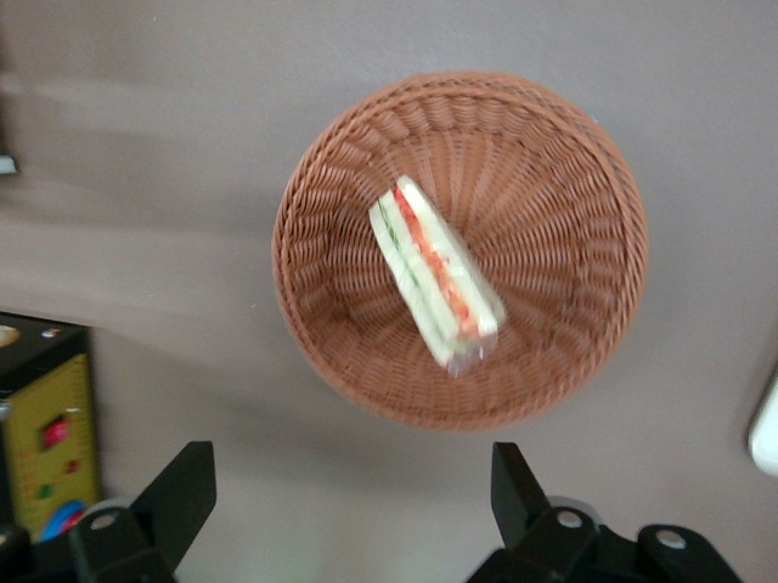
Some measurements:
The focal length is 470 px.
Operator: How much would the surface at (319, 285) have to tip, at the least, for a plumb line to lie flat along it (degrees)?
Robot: ~33°
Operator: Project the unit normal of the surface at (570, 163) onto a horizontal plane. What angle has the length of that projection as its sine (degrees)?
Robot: ~63°
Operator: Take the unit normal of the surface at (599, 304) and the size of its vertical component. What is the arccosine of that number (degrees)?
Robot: ~56°
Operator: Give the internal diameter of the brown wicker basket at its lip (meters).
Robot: ~0.272 metres
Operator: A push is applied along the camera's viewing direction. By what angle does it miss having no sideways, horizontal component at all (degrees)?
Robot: ~18°
